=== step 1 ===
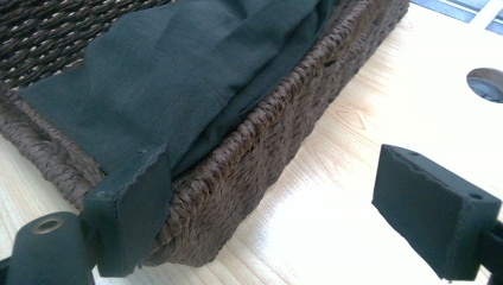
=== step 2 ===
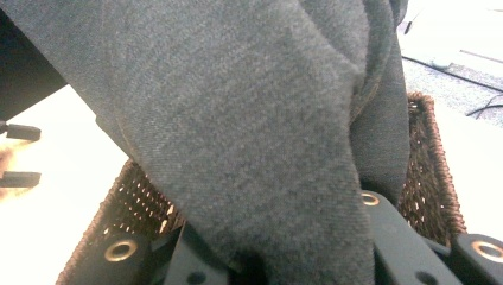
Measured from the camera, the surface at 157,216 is 11.1 inches away.
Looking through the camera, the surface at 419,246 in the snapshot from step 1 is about 2.9 inches away.
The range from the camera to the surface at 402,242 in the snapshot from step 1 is 7.6 inches.
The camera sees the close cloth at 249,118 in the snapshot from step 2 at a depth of 2.3 inches.
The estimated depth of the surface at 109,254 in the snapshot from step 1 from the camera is 2.5 inches.
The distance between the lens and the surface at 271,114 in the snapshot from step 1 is 5.7 inches.
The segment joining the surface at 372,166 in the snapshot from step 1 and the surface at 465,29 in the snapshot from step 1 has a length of 9.2 inches.
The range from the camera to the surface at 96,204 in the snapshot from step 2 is 13.5 inches.
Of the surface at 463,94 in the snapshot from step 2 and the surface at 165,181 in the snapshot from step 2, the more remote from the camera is the surface at 463,94 in the snapshot from step 2.
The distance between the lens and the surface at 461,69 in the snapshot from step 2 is 52.4 inches.
